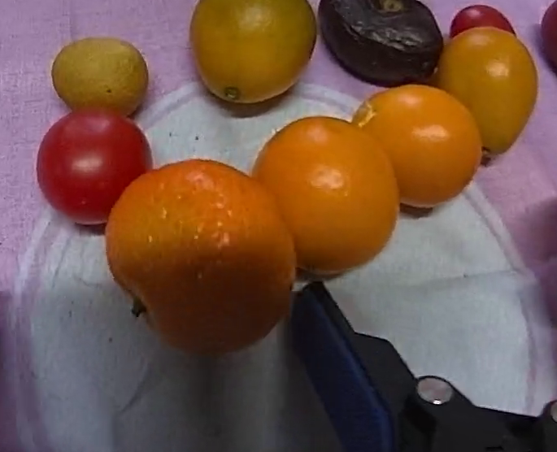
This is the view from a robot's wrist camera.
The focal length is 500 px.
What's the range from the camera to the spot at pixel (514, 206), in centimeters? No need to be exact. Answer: 16 cm
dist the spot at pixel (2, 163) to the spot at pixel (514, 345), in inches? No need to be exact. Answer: 6 in
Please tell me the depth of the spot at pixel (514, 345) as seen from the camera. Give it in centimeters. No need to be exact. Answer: 14 cm
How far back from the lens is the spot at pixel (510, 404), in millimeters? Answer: 133 mm
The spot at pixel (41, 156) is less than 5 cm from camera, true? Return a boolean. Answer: false
